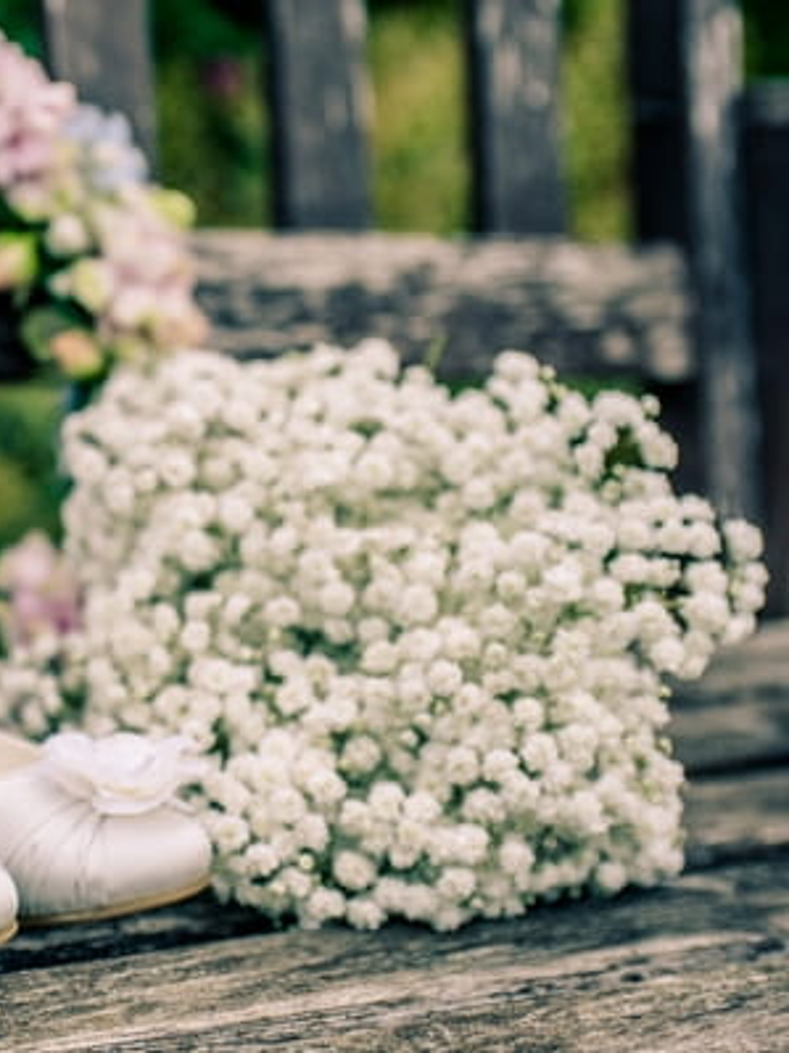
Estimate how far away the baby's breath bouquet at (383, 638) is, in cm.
144.4
